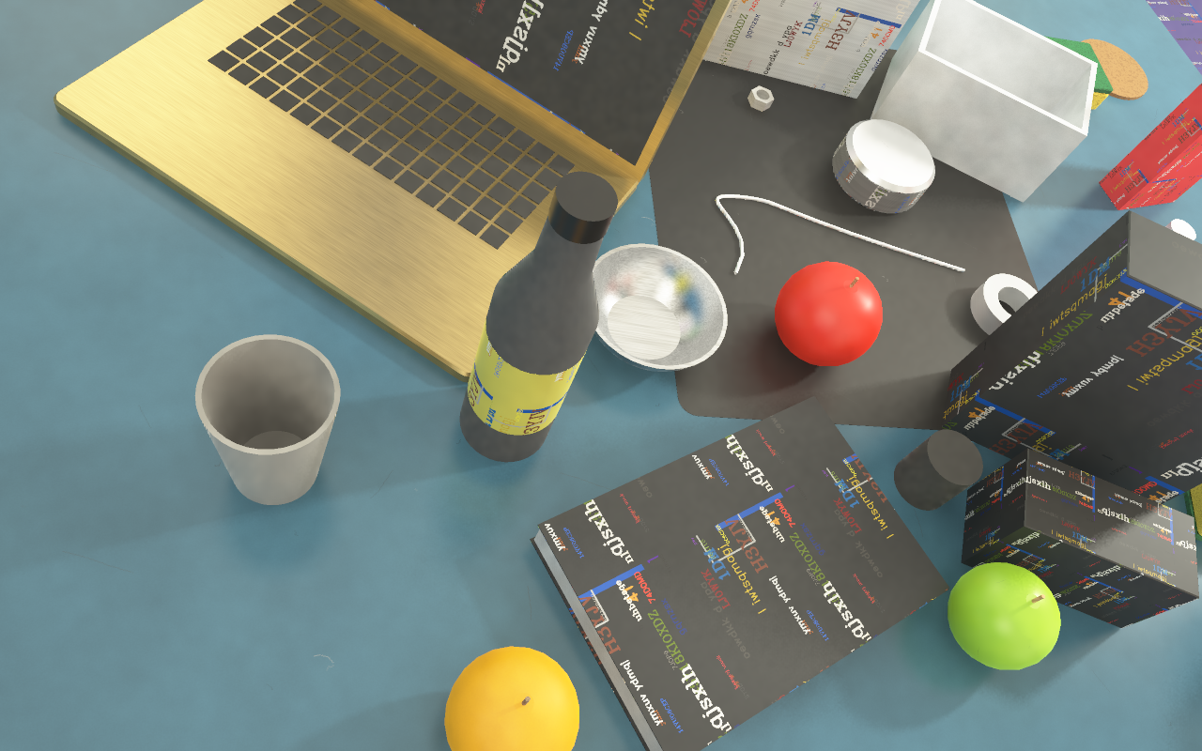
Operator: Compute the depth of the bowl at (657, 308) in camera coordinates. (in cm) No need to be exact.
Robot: 71 cm
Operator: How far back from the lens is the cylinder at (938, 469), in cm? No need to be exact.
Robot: 65 cm
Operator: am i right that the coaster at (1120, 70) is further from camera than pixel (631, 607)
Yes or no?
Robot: yes
